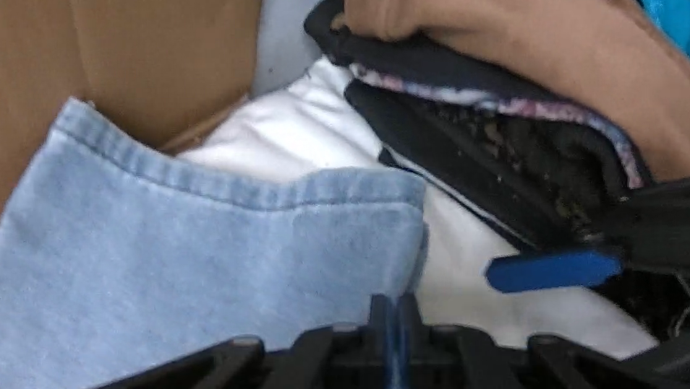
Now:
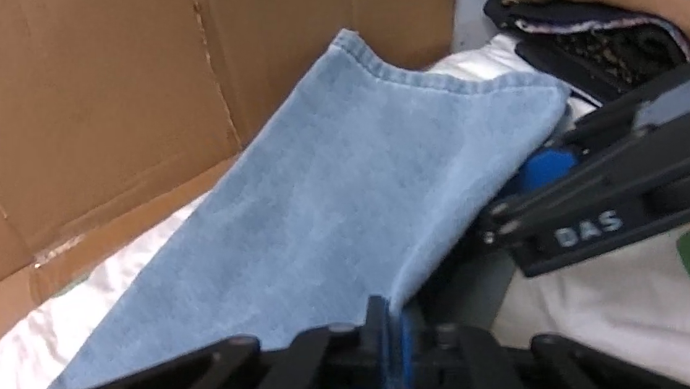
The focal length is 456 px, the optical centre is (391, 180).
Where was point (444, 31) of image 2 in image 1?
[241, 72]
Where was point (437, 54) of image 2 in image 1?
[228, 102]
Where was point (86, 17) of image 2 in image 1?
out of view
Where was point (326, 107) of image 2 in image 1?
[53, 239]
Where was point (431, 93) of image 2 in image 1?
[206, 208]
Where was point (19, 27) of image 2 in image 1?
out of view
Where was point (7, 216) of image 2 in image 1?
out of view
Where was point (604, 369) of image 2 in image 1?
on the gripper
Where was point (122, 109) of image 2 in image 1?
out of view
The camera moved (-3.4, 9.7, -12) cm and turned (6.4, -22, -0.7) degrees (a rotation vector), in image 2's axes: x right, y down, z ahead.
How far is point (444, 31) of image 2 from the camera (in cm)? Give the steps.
In image 1: (241, 72)
Lens distortion: too large to triangulate
Depth by eye ≈ 38.8 cm
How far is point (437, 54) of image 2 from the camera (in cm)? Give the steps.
In image 1: (228, 102)
Lens distortion: too large to triangulate
Depth by eye ≈ 40.2 cm
